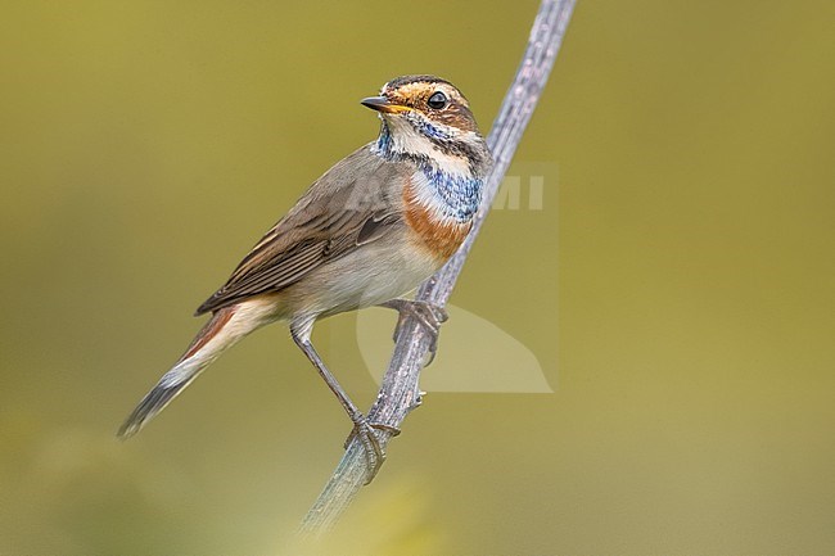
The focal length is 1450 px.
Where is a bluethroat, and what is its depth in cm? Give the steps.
Location: (353, 242)
Edges: (130, 434), (473, 118)
Size in the image = √((473 - 130)² + (434 - 118)²) = 466 px
True size ≈ 12.8 cm
Distance = focal length · true size / size in the image = 1450 · 12.8 / 466 = 39.8 cm
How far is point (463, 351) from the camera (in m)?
0.41
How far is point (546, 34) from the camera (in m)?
0.38
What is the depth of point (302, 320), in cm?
39.7
